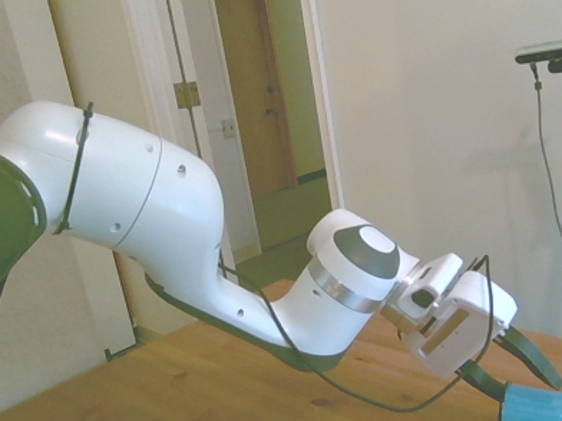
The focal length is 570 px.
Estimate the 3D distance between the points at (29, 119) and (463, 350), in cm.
52.5
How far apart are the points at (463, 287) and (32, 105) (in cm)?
45.7
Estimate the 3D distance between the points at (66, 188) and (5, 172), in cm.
4.9
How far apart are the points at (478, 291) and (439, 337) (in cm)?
11.2
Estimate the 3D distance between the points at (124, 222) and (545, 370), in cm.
48.5
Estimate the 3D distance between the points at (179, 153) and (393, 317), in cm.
33.6
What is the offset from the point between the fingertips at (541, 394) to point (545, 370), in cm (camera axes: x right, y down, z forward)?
-0.7, -4.1, -3.9
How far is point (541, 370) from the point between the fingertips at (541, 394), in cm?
6.0
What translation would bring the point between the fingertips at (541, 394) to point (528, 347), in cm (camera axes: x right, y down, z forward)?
-2.6, -6.6, -3.4
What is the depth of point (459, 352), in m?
0.717
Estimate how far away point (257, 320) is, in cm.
60.8
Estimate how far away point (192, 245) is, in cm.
50.9
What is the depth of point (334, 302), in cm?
61.8
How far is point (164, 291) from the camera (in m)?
0.547
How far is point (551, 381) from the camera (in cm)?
66.0
